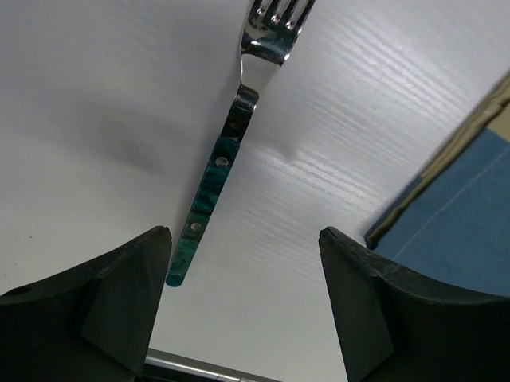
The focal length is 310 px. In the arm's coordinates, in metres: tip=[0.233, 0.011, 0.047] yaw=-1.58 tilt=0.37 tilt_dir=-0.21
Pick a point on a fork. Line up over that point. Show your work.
Fork: pixel (273, 27)
Spot straight below the gripper: (242, 188)
Gap right in the picture ≈ 0.017 m
Gap up in the picture ≈ 0.084 m
Picture right, in the arm's axes = (cos(yaw), sin(yaw)) = (cos(-1.58), sin(-1.58)) = (-0.009, -1.000)
Picture up, in the arm's axes = (-sin(yaw), cos(yaw)) = (1.000, -0.009)
Move = gap right · picture right + gap up · picture up = 0.017 · (-0.009, -1.000) + 0.084 · (1.000, -0.009) = (0.084, -0.018) m
New position = tip + move = (0.233, 0.011) + (0.084, -0.018) = (0.317, -0.007) m
Length of the move = √(0.084² + (-0.018)²) = 0.086 m
Lined up before moving (within 0.02 m)? 0.086 ≥ 0.02, so no
